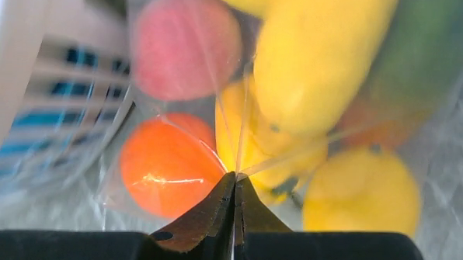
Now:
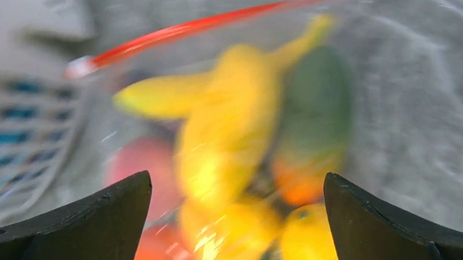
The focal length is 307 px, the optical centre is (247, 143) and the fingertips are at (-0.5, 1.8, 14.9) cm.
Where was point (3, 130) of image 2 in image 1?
[48, 108]
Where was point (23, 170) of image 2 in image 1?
[67, 153]
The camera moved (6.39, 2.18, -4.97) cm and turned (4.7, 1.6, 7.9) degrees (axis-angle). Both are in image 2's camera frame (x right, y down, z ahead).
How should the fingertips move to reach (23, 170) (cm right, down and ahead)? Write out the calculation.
In image 1: (67, 153)
Lens distortion: small
With the camera's turn undone = (67, 153) rotated by (-4.7, -1.6, -7.9) degrees = (58, 205)
Parallax in x = 58 - 23 = 35 px
Pixels from centre = 58 - 247 = -189 px
Depth = (focal length × move right - pixels from centre × move ahead) / parallax = (307 × 6.39 - (-189) × (-4.97)) / 35 = (1961.73 - 939.33) / 35 = 1022.4 / 35 = 29.2 cm
Right of the camera ≈ -21.6 cm
Down from the camera ≈ 2.6 cm
From the fingertips = (right, down, depth) - fingertips = (-21.6, 2.6, 29.2) - (-0.5, 1.8, 14.9) = (-21.1, 0.8, 14.3) cm
Between the fingers? no
